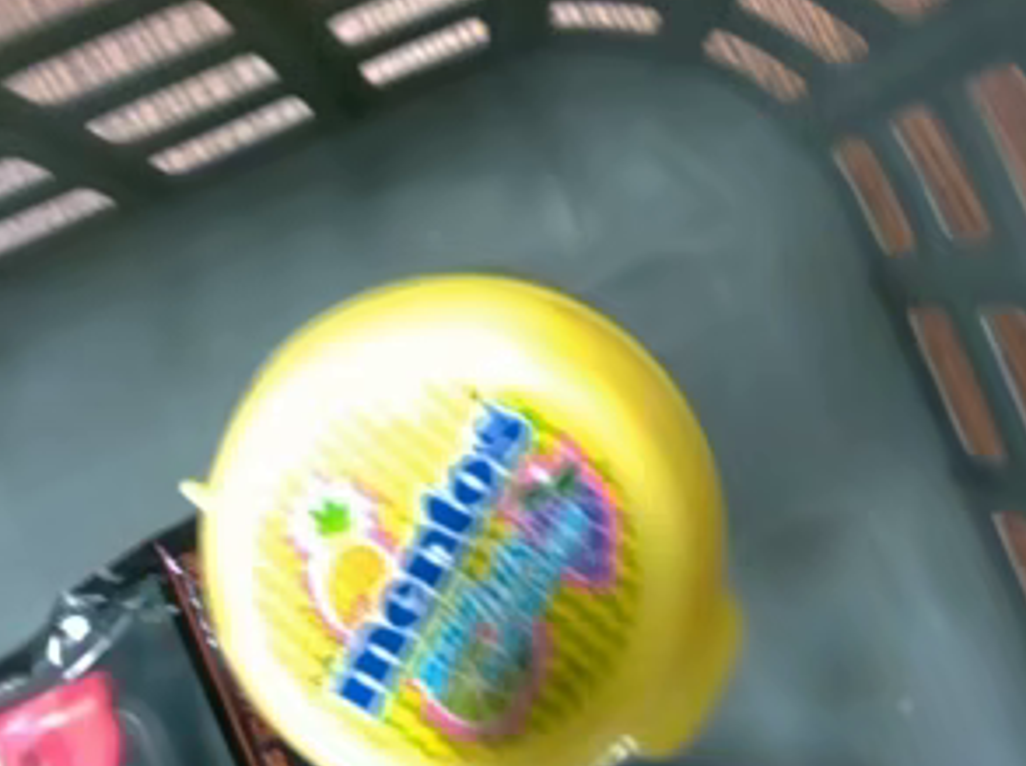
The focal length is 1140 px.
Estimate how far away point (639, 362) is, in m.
0.118
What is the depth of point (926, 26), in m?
0.132
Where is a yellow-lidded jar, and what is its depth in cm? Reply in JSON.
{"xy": [463, 508], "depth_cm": 11.3}
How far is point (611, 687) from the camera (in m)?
0.115
